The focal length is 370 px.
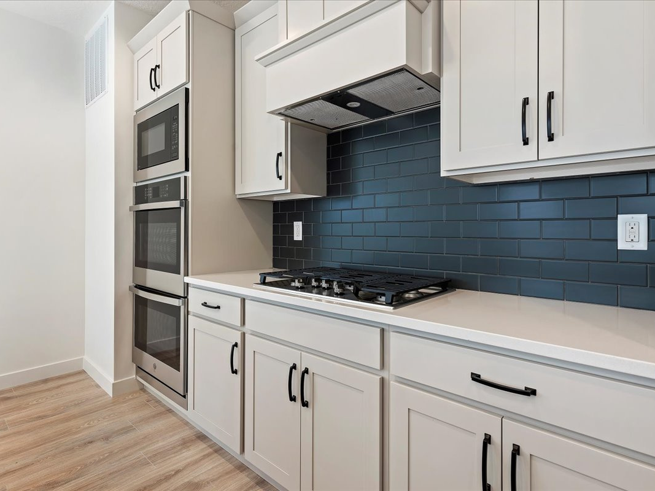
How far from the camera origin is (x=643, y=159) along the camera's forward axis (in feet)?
3.70

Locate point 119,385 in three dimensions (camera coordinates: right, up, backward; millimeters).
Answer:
(-1511, -1013, -2652)

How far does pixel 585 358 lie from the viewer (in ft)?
2.72

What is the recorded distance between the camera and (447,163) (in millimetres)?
1385

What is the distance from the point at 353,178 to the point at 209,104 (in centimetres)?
100

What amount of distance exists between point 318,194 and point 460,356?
1.37 meters

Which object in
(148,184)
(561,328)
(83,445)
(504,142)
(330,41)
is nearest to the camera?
(561,328)

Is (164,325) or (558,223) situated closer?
(558,223)

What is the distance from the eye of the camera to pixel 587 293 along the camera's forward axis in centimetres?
137

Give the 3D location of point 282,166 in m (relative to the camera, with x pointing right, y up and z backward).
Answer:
(-0.25, 0.44, -2.03)

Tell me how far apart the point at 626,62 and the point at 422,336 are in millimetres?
971

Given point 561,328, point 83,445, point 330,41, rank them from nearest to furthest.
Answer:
point 561,328
point 330,41
point 83,445

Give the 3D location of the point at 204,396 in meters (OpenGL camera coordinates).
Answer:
(-0.68, -0.83, -2.02)

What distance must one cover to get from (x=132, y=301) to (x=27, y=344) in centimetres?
100

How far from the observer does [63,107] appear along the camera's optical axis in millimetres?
2999

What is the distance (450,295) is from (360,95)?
959mm

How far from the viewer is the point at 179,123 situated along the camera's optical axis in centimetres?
221

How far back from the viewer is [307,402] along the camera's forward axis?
145cm

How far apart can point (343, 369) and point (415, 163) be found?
42.3 inches

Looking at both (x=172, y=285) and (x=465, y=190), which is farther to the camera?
(x=172, y=285)

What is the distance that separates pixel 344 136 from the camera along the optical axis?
2161 mm

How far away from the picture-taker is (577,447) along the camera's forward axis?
0.87 m
